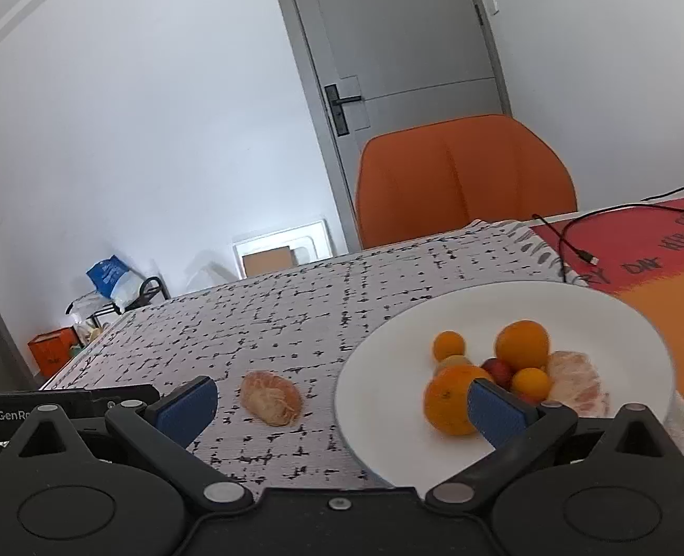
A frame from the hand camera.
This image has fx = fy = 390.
What's the distance from my viewpoint to point 236,249? Answer in a sentence.
Answer: From where the picture was taken, point 236,249 is about 185.3 cm away.
quick check: the white plate near 591,302 or point 265,248 closer to cam? Answer in a sentence.
Answer: Of the white plate near 591,302 and point 265,248, the shallower in depth is the white plate near 591,302.
Which has the larger depth value, the peeled segment near 578,383 or point 585,134? Answer in a sentence.
Answer: Out of the peeled segment near 578,383 and point 585,134, the one further from the camera is point 585,134.
At what distance from the camera does point 351,300 appear? Answer in a sentence.
Answer: Measured from the camera, point 351,300 is 42.5 cm away.
Checking: how far is point 64,286 from my camera right now? Answer in a sentence.
Answer: Point 64,286 lies at roughly 199.1 cm from the camera.
Please report the distance between the lens and point 469,34. Answer in a sentence.
Answer: The depth at point 469,34 is 144.0 cm.
Distance of point 431,251 relative to the white plate near 591,302? Answer in a sentence.
Answer: The straight-line distance between the white plate near 591,302 and point 431,251 is 27.7 cm.
